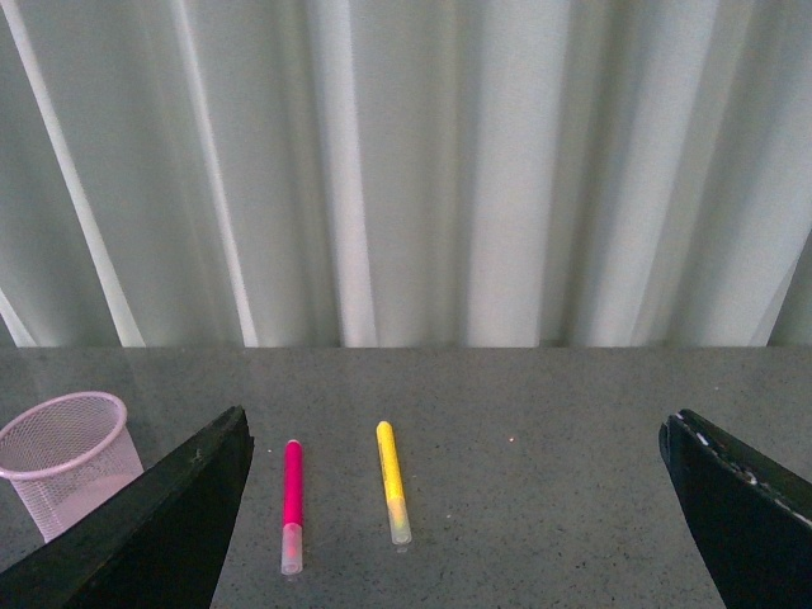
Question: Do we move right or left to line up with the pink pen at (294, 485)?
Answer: Left.

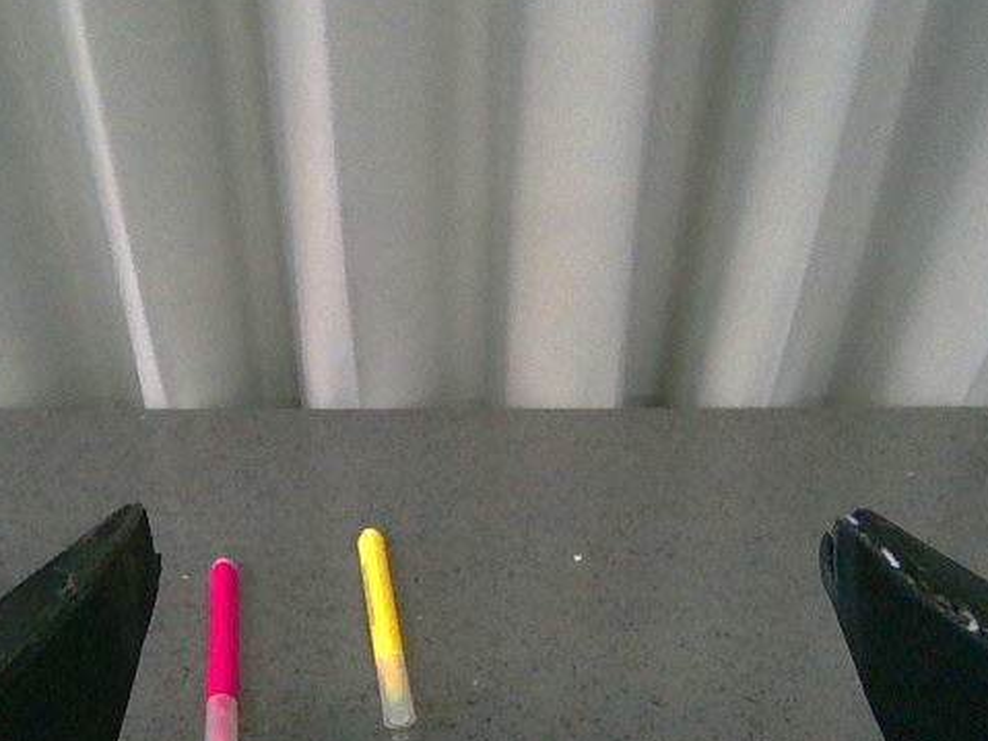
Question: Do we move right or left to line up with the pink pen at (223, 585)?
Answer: Left.

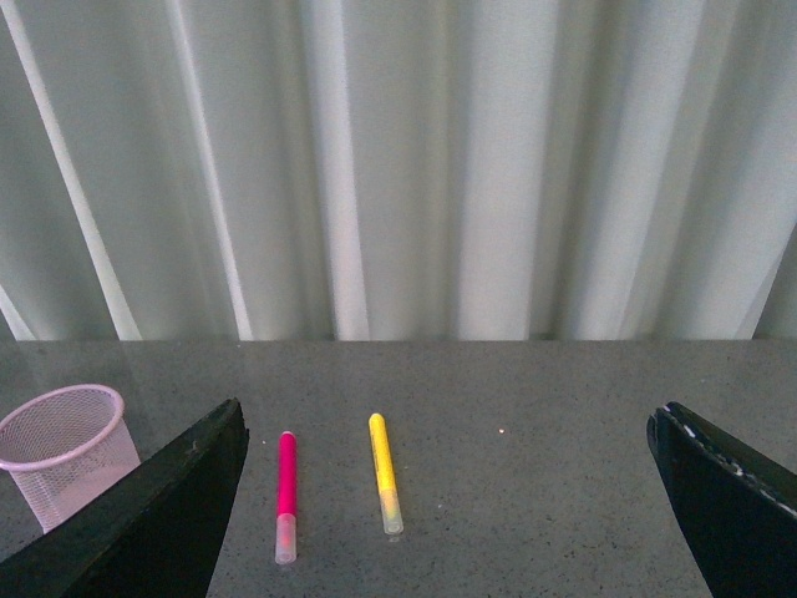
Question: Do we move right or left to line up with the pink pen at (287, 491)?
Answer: Left.

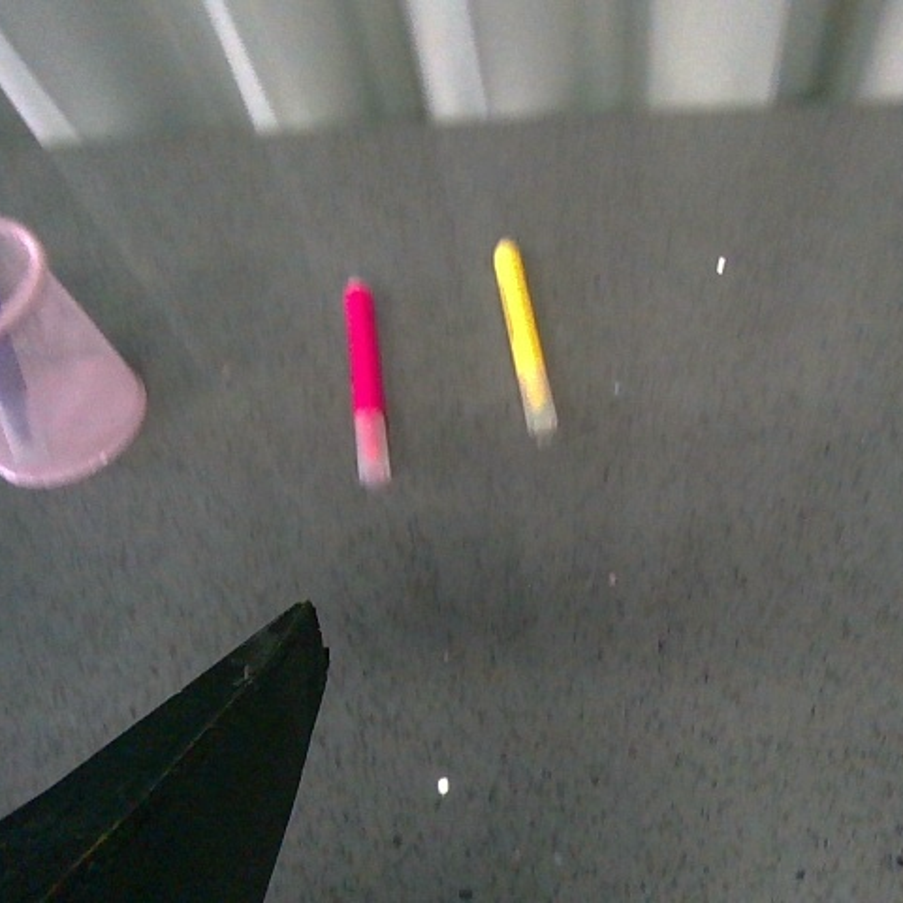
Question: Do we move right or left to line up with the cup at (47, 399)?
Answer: Left.

